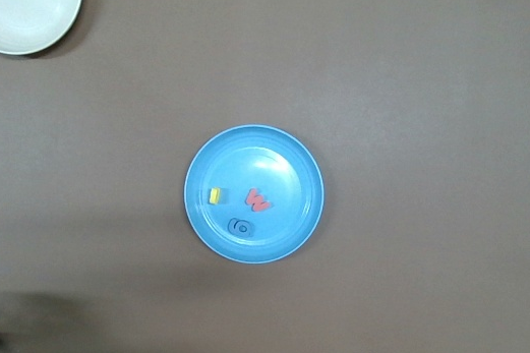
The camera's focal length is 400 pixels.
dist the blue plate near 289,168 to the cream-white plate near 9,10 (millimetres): 451
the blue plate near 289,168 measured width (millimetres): 199
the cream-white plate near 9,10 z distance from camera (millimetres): 547
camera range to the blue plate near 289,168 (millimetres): 567
